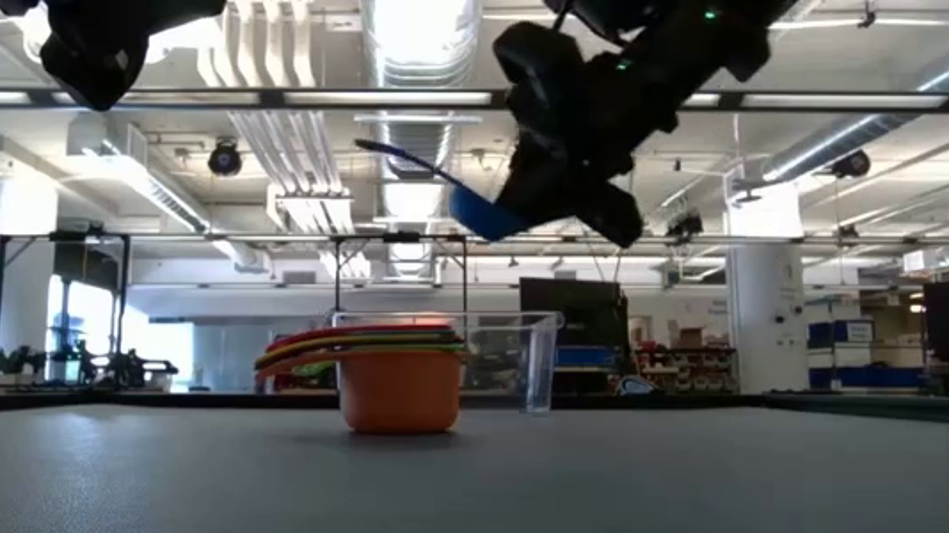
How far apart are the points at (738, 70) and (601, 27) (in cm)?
9.8
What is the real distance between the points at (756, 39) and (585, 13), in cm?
11.1
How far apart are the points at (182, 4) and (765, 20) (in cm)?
38.2
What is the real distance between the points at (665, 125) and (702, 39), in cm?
5.4
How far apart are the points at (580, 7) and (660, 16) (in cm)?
5.6
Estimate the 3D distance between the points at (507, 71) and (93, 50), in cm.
23.8
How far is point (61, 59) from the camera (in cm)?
31.5
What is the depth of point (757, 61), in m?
0.381
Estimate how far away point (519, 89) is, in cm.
42.4
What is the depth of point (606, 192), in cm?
42.0
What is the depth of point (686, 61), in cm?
37.1
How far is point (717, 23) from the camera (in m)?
0.368
